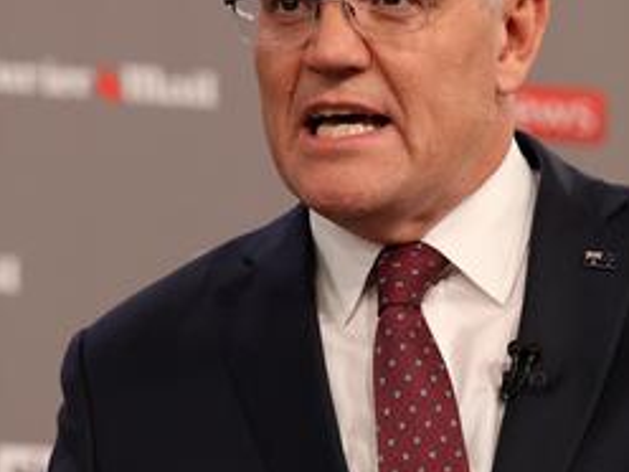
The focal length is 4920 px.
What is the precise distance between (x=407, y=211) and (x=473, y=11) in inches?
8.8

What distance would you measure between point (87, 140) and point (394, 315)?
456cm

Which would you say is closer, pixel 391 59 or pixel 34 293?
pixel 391 59

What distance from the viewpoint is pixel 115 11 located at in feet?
30.9

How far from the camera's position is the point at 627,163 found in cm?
977

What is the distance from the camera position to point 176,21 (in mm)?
9439

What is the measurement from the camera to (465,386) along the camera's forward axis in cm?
472

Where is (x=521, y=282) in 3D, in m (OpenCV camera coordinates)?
(0.20, 0.05, 4.85)

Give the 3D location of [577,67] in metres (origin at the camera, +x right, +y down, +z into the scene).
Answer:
(0.52, -0.34, 9.78)

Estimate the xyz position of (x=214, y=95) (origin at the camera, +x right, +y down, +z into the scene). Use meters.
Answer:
(-0.19, -0.27, 9.44)

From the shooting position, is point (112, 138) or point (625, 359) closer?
point (625, 359)

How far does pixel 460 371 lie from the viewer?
15.6ft

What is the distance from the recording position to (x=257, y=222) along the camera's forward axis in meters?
9.41

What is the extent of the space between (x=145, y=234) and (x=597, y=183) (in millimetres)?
4436

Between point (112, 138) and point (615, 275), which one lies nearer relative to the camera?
point (615, 275)

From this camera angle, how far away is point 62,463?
4.98m

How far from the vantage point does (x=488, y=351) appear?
4.76 meters

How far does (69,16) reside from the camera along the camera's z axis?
30.7 ft

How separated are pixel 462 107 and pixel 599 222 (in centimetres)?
18

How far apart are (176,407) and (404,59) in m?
0.42

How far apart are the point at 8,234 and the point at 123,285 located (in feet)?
0.80
